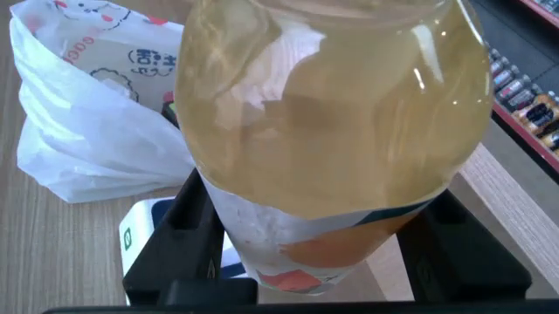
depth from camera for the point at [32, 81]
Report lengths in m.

0.224 m

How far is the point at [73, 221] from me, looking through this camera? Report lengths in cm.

27.0 cm

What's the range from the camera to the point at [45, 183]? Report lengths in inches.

10.5 in

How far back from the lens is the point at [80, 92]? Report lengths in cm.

24.4 cm

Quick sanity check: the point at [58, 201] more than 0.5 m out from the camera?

No

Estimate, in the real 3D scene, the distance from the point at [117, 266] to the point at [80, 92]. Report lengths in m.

0.163 m

